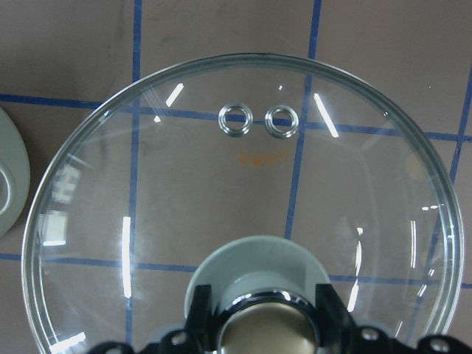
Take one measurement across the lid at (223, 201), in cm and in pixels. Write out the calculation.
True size ≈ 24.5 cm
Endpoints: (32, 207), (453, 195)
Size in pixels = √((453 − 32)² + (207 − 195)²) = 421 px
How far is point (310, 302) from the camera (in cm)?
15.2
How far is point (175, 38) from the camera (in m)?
0.461
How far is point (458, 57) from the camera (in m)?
0.478
